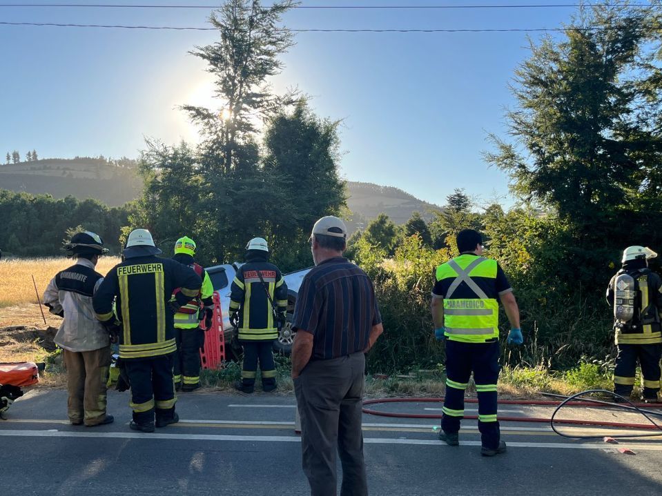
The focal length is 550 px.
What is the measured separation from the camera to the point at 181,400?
21.9 feet

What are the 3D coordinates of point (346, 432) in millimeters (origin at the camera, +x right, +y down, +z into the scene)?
(100, 1167, 3446)

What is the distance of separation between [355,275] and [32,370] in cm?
452

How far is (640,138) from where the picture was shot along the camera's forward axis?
1385 cm

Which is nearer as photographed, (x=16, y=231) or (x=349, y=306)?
(x=349, y=306)

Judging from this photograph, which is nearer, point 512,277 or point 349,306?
point 349,306

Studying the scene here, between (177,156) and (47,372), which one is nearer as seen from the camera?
(47,372)

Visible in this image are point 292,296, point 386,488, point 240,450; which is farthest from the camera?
point 292,296

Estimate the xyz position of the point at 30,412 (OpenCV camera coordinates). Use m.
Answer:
(-3.33, 1.83, 6.02)

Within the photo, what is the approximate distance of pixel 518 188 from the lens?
1478 centimetres

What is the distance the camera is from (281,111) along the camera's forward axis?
18547 mm

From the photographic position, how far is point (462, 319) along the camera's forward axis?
498cm

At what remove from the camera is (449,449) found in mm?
4905

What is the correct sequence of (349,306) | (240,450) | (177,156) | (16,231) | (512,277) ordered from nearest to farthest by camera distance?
(349,306), (240,450), (512,277), (177,156), (16,231)

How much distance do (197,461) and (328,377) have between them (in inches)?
77.1

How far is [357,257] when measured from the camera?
1627 centimetres

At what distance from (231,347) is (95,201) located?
202 feet

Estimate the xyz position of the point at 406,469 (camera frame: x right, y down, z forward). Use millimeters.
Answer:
(612, 1805, 4455)

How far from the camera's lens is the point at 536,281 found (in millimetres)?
13424

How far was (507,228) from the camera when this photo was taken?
48.6 feet

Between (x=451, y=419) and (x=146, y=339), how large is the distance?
2.97 meters

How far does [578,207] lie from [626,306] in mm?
7751

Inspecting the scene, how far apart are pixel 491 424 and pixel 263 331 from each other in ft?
10.9
